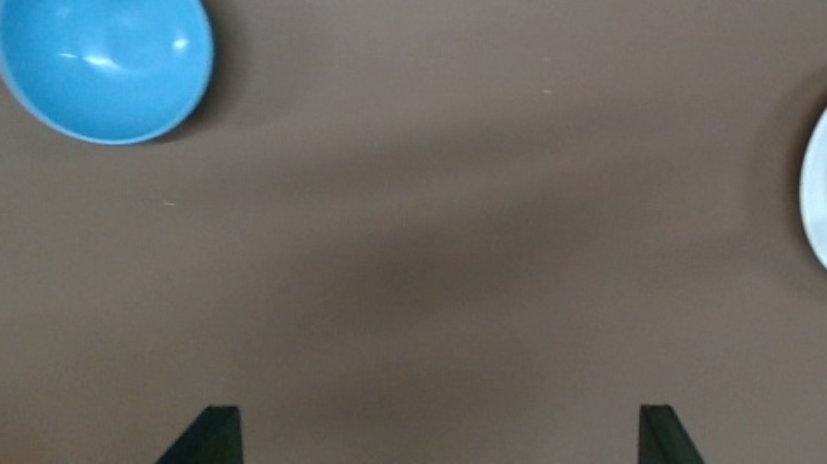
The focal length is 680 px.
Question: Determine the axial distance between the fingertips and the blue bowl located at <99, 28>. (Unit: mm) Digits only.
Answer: 319

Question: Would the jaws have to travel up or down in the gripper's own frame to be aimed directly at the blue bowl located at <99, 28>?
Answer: up

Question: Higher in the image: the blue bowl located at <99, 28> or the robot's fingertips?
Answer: the blue bowl located at <99, 28>

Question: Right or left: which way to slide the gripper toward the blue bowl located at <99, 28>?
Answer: left

